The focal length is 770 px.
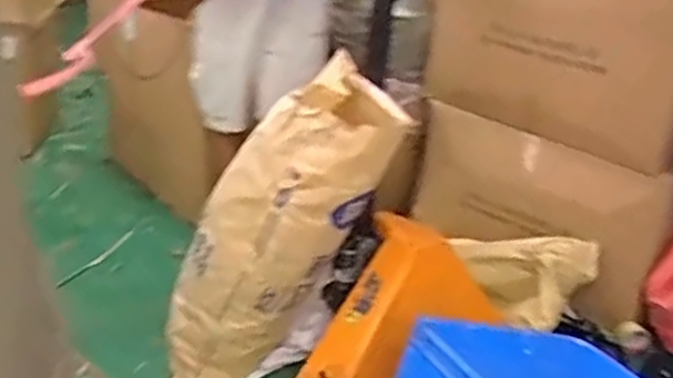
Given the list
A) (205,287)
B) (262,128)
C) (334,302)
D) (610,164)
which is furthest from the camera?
(610,164)

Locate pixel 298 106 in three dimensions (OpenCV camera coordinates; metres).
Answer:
(-0.079, -0.169, 1.604)

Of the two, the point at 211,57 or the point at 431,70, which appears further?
the point at 431,70

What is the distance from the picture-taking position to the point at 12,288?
0.427 m

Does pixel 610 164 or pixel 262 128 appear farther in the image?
pixel 610 164

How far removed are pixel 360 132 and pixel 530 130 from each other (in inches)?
42.50

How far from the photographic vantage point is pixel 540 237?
2315mm

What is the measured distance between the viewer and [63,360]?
1.636ft

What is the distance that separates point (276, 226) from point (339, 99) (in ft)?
1.033

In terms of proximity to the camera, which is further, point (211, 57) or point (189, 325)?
point (211, 57)

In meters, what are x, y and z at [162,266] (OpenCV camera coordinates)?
(-0.583, 0.259, 2.547)

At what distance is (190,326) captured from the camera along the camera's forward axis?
6.311 ft

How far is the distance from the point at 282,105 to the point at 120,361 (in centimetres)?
102.3

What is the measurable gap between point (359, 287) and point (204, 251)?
0.407m

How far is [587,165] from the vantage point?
7.833ft

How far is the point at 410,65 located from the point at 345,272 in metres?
1.116

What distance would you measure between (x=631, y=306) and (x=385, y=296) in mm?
943

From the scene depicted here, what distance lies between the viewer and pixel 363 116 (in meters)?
1.753

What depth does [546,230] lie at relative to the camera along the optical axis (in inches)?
95.78

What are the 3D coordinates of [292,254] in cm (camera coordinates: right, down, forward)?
(-10.2, 15.0, 176.8)

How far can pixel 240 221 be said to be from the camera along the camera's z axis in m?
1.735

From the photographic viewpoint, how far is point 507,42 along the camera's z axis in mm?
2356

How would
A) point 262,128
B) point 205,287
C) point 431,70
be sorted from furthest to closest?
point 431,70 → point 205,287 → point 262,128
